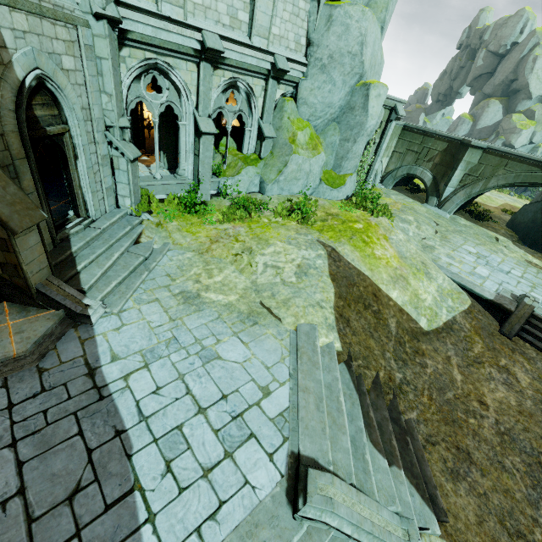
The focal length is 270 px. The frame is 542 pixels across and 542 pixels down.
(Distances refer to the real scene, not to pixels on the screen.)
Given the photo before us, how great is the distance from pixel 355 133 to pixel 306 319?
1022cm

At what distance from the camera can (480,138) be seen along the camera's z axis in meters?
41.9

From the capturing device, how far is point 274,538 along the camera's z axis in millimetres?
4051

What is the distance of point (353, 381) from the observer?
22.7ft

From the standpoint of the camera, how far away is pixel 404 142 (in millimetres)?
21109

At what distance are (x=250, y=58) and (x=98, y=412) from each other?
12.2 metres

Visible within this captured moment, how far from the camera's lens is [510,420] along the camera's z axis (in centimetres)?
775

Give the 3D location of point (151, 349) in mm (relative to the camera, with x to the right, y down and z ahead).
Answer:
(-2760, 1804, 6242)

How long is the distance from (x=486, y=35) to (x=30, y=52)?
65.1m

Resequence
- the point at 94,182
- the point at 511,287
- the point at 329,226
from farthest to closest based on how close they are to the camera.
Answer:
the point at 511,287
the point at 329,226
the point at 94,182

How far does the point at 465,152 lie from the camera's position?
1816cm

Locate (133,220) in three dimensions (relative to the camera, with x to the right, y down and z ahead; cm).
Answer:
(-492, -180, 969)

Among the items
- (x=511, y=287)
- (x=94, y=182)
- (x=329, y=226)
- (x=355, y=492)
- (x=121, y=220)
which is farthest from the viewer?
(x=511, y=287)

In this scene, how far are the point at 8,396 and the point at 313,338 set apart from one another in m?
6.45

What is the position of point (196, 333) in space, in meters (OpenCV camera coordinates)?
(-1.88, 1.58, 6.87)

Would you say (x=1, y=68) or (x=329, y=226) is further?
(x=329, y=226)

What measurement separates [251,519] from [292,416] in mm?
1818

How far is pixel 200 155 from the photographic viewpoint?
10805mm

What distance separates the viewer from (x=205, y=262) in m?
9.40

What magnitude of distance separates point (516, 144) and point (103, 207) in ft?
165

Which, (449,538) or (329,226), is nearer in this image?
(449,538)

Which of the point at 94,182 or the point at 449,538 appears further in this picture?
the point at 94,182

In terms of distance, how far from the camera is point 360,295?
374 inches
